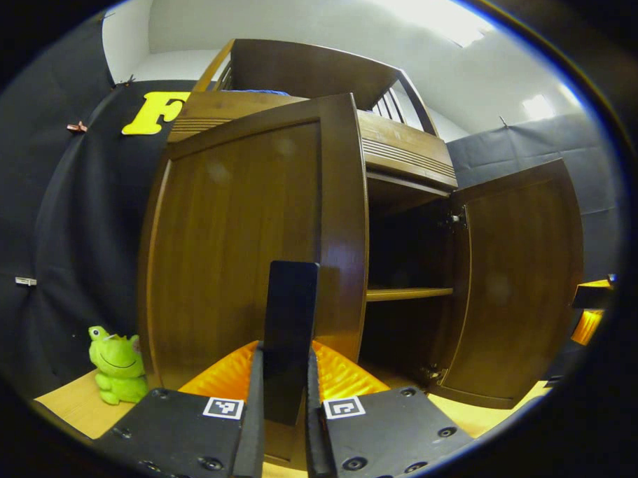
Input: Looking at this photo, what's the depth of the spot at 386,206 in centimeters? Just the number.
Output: 59.3
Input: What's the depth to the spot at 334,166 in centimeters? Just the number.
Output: 17.1
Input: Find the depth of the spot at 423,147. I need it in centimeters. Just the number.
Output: 42.3
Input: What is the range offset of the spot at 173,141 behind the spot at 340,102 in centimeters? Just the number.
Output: 9.2
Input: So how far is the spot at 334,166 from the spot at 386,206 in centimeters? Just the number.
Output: 45.8
